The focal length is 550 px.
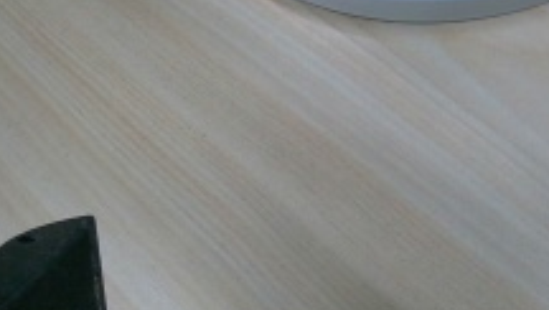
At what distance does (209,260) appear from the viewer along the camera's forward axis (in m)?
0.175

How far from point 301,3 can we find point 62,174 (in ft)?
0.343

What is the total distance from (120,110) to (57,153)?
27 millimetres

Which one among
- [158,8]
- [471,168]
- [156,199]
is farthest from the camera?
[158,8]

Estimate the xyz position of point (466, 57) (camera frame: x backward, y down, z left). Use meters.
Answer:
(-0.183, -0.033, -0.064)

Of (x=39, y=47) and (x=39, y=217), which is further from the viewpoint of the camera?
(x=39, y=47)

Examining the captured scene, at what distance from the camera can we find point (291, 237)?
6.78 inches

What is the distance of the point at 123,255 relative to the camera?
183 mm

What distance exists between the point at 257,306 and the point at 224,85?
0.260 ft

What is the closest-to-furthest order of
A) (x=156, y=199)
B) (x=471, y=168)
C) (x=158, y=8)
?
(x=471, y=168) → (x=156, y=199) → (x=158, y=8)

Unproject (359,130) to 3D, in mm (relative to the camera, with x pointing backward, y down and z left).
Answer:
(-181, -8, -28)

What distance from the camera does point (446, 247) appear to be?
0.524 feet

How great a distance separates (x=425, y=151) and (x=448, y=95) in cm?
2.1

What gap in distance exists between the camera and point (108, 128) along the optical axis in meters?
0.204

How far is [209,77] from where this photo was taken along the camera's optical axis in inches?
7.98

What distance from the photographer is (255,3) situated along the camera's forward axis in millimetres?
211

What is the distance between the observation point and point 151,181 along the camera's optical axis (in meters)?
0.192

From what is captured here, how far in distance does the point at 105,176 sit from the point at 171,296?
0.050 meters

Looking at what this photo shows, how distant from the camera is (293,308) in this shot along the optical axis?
16.3cm

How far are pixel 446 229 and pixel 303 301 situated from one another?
4.8 centimetres

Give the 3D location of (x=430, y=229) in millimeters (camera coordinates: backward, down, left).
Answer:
(-163, 23, -47)

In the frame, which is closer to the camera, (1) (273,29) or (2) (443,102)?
(2) (443,102)

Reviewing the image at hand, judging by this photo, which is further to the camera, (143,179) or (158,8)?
(158,8)
